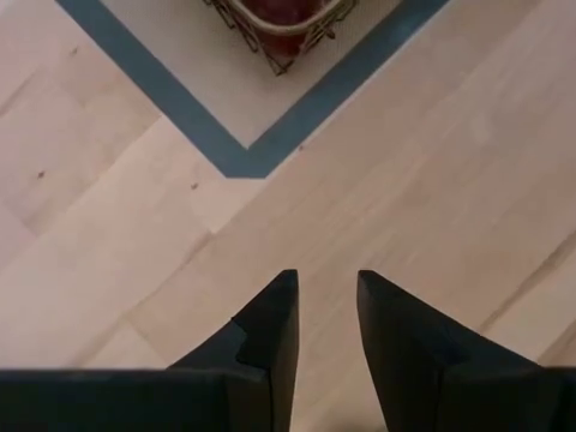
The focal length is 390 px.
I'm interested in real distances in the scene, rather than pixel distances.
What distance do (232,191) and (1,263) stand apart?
0.183 metres

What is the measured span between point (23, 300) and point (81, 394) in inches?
12.49

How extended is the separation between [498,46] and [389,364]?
0.301m

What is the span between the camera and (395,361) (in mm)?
76

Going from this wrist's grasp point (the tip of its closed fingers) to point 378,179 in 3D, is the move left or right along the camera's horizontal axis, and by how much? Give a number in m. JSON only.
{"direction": "right", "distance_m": 0.057}

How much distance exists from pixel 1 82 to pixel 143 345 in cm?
22.8

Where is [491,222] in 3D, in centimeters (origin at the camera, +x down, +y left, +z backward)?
(0.5, -15.2, -28.8)

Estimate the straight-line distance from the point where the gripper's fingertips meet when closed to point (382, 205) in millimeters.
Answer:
192

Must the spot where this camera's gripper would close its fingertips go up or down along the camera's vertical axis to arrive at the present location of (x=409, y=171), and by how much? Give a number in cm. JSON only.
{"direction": "up", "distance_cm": 5.4}

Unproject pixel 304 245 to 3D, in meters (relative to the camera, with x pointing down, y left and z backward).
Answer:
(0.022, -0.012, -0.290)

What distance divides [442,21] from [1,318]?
403 millimetres

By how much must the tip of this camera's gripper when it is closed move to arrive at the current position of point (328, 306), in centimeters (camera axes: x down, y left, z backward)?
(4.7, -1.9, -17.9)

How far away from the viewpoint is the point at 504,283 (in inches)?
11.29

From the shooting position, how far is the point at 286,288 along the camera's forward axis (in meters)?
0.090

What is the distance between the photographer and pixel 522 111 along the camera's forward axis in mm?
291

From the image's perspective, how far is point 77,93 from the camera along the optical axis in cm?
29.6

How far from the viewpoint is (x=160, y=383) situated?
0.035 meters

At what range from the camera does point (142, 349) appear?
289 mm

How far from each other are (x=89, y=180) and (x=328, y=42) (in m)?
0.208

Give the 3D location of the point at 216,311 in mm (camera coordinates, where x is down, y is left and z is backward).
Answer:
(71, 53, -289)

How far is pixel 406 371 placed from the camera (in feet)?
0.231

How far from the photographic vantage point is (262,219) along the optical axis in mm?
291
